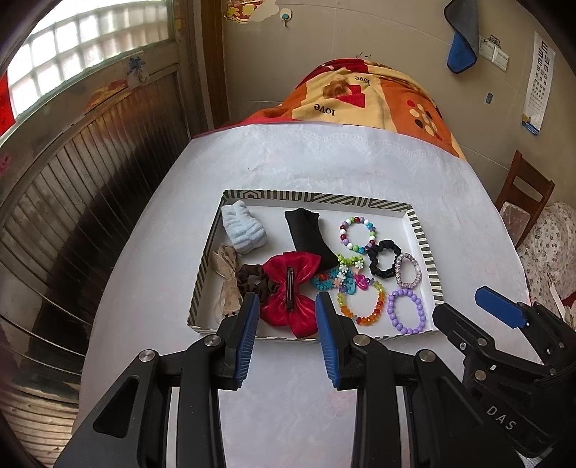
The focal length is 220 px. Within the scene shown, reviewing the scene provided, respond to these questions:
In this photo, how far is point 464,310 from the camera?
27.1 cm

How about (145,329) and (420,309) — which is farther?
(420,309)

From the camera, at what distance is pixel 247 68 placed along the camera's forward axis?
0.607m

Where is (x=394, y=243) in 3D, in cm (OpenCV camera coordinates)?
(17.2, 0.3, 32.9)

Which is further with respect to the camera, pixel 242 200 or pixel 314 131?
pixel 314 131

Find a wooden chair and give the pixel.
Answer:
[522,201]

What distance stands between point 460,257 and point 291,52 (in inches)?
30.36

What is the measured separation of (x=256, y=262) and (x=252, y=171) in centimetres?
21.2

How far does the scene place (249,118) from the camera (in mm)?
468

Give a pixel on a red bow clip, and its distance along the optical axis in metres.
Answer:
(290,292), 0.254 metres

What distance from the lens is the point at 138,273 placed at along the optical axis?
28.9 cm

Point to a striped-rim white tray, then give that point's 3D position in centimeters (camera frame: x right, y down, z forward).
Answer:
(427, 248), at (21.9, 1.0, 30.0)

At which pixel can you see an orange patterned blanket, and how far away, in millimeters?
(364, 97), 472 millimeters

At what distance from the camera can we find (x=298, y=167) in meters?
0.429

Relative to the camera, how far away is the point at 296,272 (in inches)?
10.62

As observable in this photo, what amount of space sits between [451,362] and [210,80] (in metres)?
0.958

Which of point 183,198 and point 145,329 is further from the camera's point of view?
point 183,198

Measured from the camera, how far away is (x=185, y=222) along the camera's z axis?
352 mm

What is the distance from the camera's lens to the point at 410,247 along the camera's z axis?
340mm

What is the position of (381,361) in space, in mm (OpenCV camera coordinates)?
(33, 42, 64)

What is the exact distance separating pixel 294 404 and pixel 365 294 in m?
0.173
